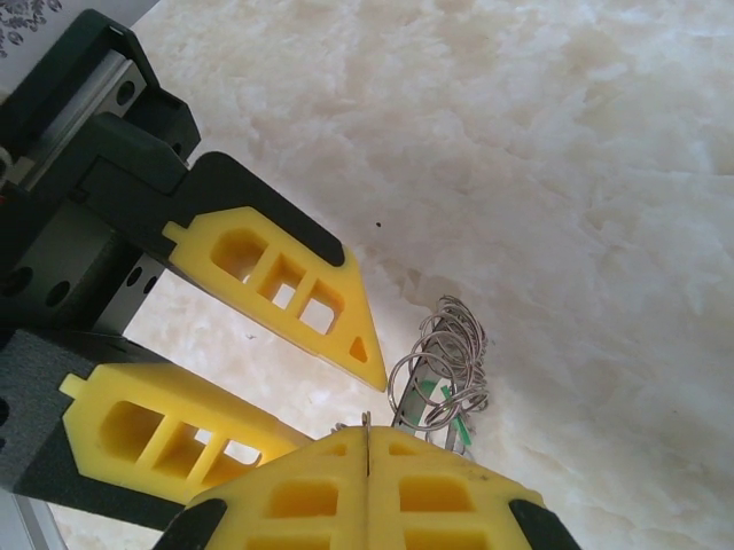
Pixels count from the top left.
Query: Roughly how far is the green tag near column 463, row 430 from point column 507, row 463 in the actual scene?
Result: 1.1 inches
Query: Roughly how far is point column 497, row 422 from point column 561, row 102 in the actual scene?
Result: 8.9 inches
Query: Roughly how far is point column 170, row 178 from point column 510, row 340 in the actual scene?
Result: 8.5 inches
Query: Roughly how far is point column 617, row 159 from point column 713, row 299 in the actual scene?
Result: 4.1 inches
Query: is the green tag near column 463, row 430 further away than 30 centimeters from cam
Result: no
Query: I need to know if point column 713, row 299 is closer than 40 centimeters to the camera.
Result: yes
